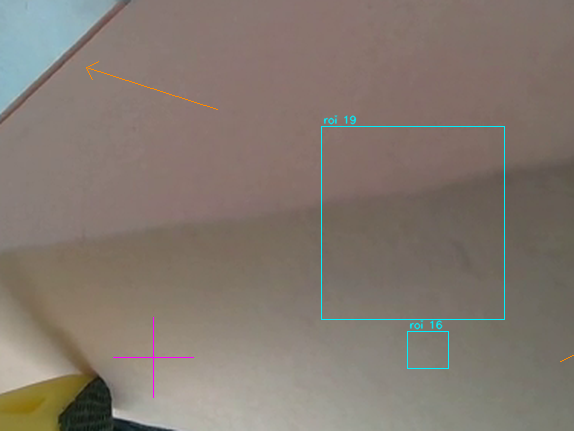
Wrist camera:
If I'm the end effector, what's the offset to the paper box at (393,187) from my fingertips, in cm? right 0.8 cm, up 5.2 cm, back 2.9 cm
